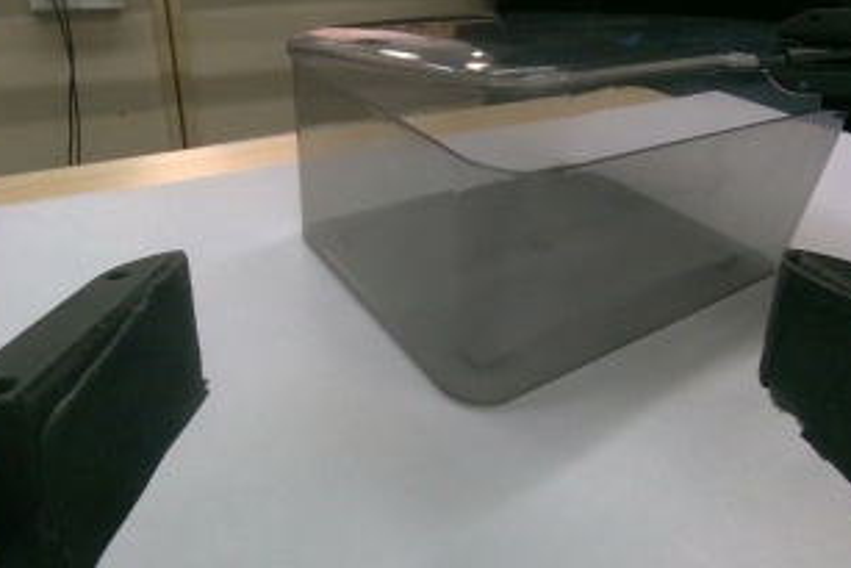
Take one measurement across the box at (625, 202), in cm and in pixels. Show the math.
Physical size ≈ 24.9 cm
Edge pixels: (304, 220), (811, 192)
Apparent size = √((811 - 304)² + (220 - 192)²) = 508 px
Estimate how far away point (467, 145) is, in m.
0.195
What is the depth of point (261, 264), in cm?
30.3
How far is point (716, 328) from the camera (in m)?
0.281
